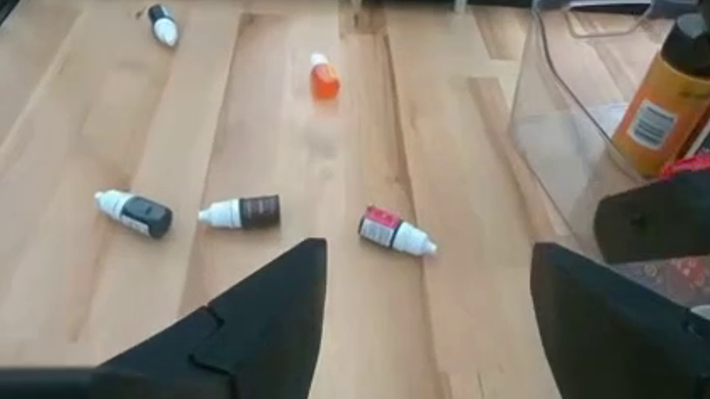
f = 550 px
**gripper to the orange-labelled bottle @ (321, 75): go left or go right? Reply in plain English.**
The orange-labelled bottle @ (321, 75)? left.

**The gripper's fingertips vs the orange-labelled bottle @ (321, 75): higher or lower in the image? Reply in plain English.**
The gripper's fingertips are lower in the image.

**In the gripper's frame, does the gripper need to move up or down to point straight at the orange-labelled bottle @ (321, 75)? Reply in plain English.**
It's down in the gripper's frame.

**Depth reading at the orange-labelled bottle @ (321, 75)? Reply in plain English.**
Depth: 43.7 centimeters.

